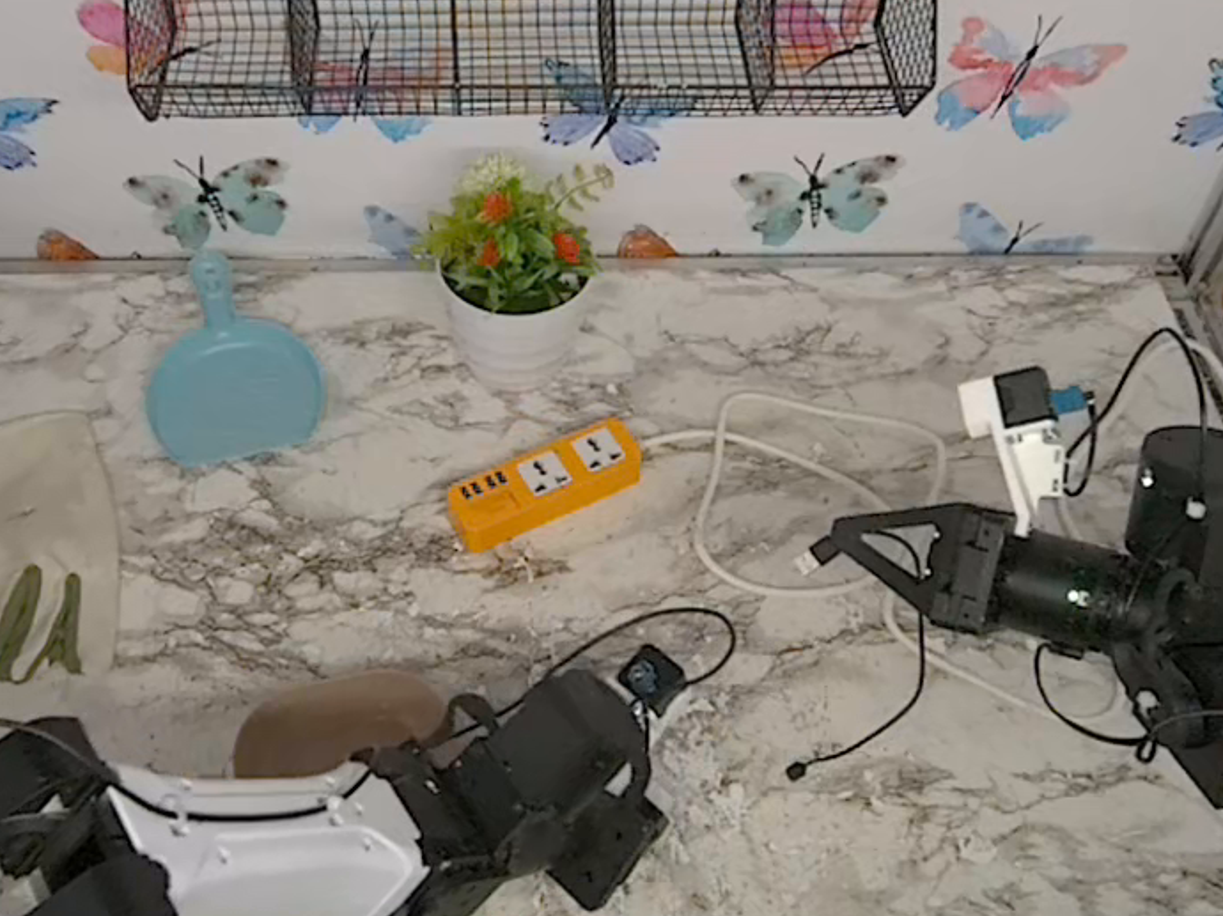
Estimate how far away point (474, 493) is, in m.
1.04
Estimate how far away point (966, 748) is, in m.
0.94
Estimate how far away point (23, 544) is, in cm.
102.1
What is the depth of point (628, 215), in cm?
122.9
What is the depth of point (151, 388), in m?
1.12
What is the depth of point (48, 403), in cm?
113.8
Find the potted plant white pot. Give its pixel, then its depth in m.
(509, 351), 1.103 m
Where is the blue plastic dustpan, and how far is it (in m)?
(225, 390), 1.131 m
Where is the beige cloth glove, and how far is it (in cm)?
(22, 493), 106.4 cm
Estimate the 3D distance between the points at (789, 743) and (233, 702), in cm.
39.8
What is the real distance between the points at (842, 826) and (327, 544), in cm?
43.0
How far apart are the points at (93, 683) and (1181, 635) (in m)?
0.71
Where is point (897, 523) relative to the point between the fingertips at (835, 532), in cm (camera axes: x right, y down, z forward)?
2.9, -0.8, -2.6
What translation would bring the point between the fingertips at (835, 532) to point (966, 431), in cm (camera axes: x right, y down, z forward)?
6.2, -6.0, -4.2
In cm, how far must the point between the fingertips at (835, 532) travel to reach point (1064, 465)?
13.1
